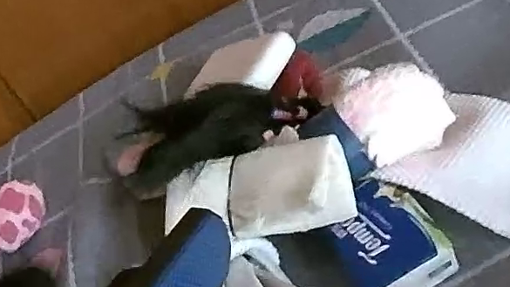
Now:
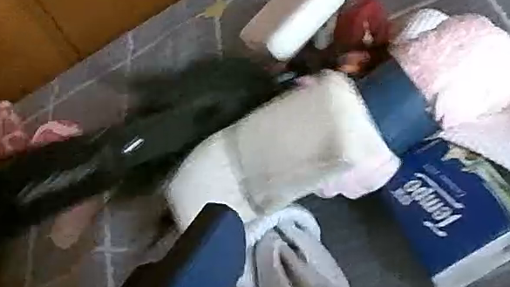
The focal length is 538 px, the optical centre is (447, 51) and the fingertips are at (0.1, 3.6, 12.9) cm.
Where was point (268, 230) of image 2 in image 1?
[239, 255]
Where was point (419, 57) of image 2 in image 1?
[353, 104]
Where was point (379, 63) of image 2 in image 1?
[315, 112]
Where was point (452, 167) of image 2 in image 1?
[382, 204]
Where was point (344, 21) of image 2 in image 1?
[283, 78]
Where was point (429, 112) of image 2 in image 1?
[363, 152]
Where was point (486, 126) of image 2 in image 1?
[414, 164]
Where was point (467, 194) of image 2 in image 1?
[394, 227]
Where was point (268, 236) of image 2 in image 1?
[239, 260]
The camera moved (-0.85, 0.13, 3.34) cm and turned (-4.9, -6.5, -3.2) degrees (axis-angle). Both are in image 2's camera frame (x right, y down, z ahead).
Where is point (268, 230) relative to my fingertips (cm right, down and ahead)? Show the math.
Same point in image 1: (239, 255)
Lens distortion: too large to triangulate
Estimated depth: about 23.2 cm
Right of the camera: about -8.4 cm
Down from the camera: about 8.4 cm
From the fingertips = (right, down, depth) - fingertips = (-8.4, 8.4, 23.2) - (0.1, 3.6, 12.9) = (-8.5, 4.8, 10.3) cm
Is that point where the fingertips would close? no
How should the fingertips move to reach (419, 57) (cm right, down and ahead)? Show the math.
Same point in image 1: (353, 104)
Lens distortion: too large to triangulate
Estimated depth: about 26.3 cm
Right of the camera = (x - centre x) * depth / focal length = (419 - 447) * 26.3 / 538 = -1.4 cm
Down from the camera = (y - centre y) * depth / focal length = (57 - 51) * 26.3 / 538 = 0.3 cm
From the fingertips = (right, down, depth) - fingertips = (-1.4, 0.3, 26.3) - (0.1, 3.6, 12.9) = (-1.5, -3.3, 13.4) cm
Is that point where the fingertips would close? no
